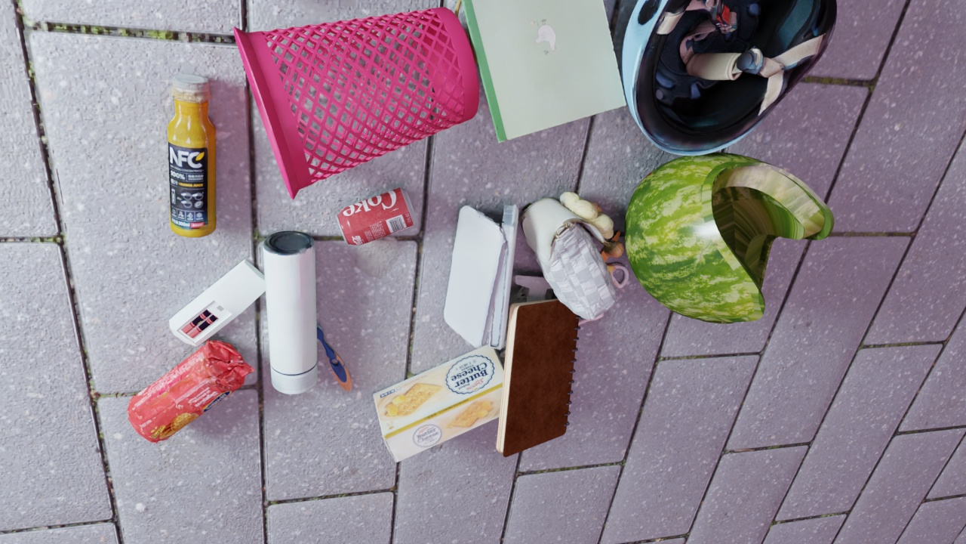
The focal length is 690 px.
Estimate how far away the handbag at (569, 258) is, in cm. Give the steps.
Edges: (531, 203), (608, 310)
True size parallel to the image plane ≈ 18.7 cm
Size in pixels = √((608 − 531)² + (310 − 203)²) = 132 px
Distance from the camera = focal length × true size ÷ size in pixels = 690 × 18.7 ÷ 132 = 97.8 cm
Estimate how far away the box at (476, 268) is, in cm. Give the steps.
Edges: (512, 204), (494, 348)
True size parallel to the image plane ≈ 20.4 cm
Size in pixels = √((512 − 494)² + (348 − 204)²) = 145 px
Distance from the camera = focal length × true size ÷ size in pixels = 690 × 20.4 ÷ 145 = 97.1 cm
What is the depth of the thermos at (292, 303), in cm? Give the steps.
Edges: (287, 231), (292, 394)
True size parallel to the image plane ≈ 22.2 cm
Size in pixels = √((292 − 287)² + (394 − 231)²) = 163 px
Distance from the camera = focal length × true size ÷ size in pixels = 690 × 22.2 ÷ 163 = 94.0 cm
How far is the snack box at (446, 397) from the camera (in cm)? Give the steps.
Edges: (380, 430), (504, 375)
True size parallel to the image plane ≈ 20.9 cm
Size in pixels = √((504 − 380)² + (430 − 375)²) = 136 px
Distance from the camera = focal length × true size ÷ size in pixels = 690 × 20.9 ÷ 136 = 106.0 cm
